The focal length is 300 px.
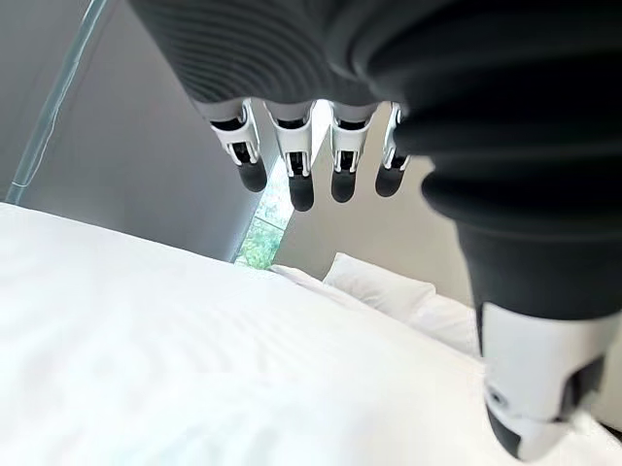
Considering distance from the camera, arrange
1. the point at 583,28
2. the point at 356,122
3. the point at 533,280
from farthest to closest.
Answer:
1. the point at 356,122
2. the point at 533,280
3. the point at 583,28

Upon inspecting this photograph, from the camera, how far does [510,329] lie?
0.070 m

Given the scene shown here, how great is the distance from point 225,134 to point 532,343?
0.439ft

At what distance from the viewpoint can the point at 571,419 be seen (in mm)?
73

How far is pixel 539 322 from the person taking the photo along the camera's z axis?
64 millimetres

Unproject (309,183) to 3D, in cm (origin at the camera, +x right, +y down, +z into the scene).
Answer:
(-0.5, -4.1, 18.8)

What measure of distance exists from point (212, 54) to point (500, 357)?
0.098m

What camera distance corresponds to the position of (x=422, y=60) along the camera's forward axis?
4.7 centimetres

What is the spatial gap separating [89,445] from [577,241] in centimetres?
21.1

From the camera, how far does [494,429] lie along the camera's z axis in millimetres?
89

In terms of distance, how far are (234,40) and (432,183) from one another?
51mm

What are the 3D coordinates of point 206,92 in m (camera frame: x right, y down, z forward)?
(-0.030, -0.042, 0.081)

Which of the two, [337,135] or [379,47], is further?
[337,135]

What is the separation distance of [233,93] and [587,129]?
7.4cm

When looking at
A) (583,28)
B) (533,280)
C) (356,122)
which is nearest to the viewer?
(583,28)

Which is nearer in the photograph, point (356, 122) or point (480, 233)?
point (480, 233)

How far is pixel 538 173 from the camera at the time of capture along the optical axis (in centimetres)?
5.1

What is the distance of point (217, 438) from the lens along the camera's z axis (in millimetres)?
188

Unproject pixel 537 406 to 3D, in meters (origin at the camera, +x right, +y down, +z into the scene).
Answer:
(0.053, 0.038, 0.074)

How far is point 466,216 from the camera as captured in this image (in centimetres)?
5.9

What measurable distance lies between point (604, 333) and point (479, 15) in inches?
2.56

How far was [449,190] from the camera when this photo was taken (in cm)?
6.0
